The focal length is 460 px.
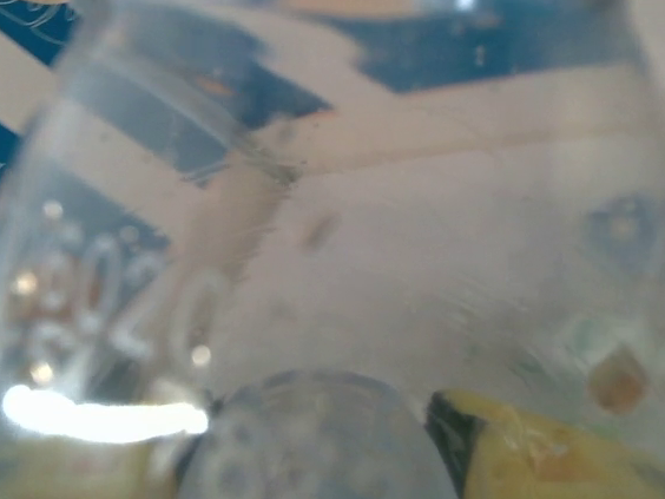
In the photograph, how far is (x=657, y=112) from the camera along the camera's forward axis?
422 millimetres

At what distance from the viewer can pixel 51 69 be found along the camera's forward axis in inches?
26.13

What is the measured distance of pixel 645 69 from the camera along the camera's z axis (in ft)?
1.377

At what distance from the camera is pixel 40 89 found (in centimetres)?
65.6

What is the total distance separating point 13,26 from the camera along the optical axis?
2.071ft

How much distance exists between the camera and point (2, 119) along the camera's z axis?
0.628 m

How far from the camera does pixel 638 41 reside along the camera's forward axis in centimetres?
40.2

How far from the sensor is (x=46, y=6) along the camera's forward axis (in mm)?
655
